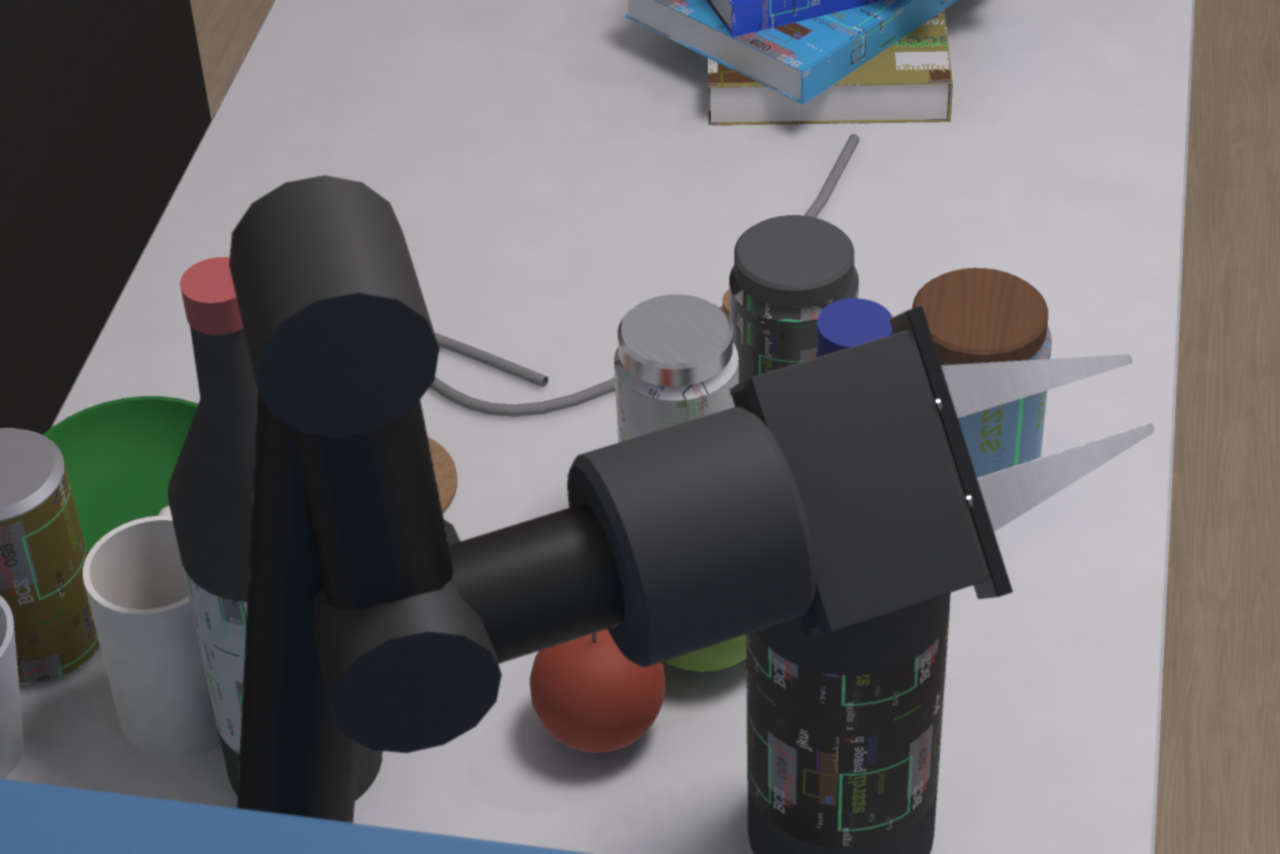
Looking at this photo, what's the depth of the mug at pixel <150, 639>? A rough figure will do. Answer: 4 ft
The surface at <1006, 631> is how far from the camera? A rough figure will do. Answer: 4 ft
For this image, determine the depth of the surface at <929, 512>. A rough figure will do. Answer: 3 ft
Measure the straight-line distance from the mug at pixel <150, 639> to the surface at <963, 96>. A rough figure will do. Answer: 2 ft
Estimate the distance from the camera to the surface at <805, 784>. A rough figure will do. Answer: 4 ft
What depth would a depth sensor at the camera report for the surface at <955, 698>? A rough figure will do. Answer: 4 ft
Say the depth of the surface at <427, 754>. A rough figure will do. Answer: 4 ft
Please report the distance between the lens and the surface at <963, 96>. A rough figure will do. Answer: 5 ft
